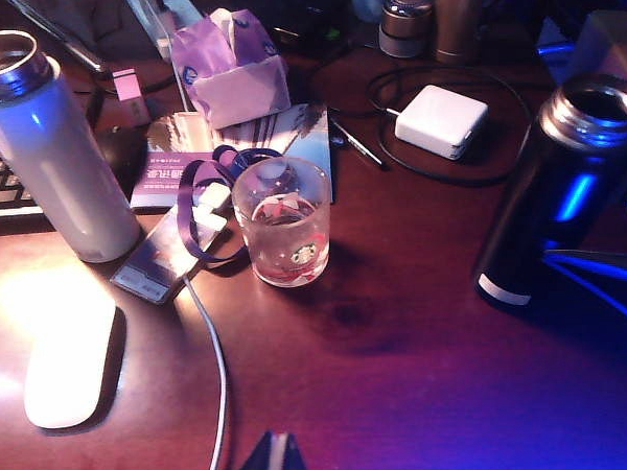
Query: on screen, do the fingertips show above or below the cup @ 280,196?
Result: below
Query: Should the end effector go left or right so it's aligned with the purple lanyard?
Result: left
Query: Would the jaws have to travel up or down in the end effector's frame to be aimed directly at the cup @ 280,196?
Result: down
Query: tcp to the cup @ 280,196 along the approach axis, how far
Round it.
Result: about 29 cm
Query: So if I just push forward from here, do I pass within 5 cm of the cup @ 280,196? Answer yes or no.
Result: no
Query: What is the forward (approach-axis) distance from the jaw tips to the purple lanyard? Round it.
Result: about 41 cm
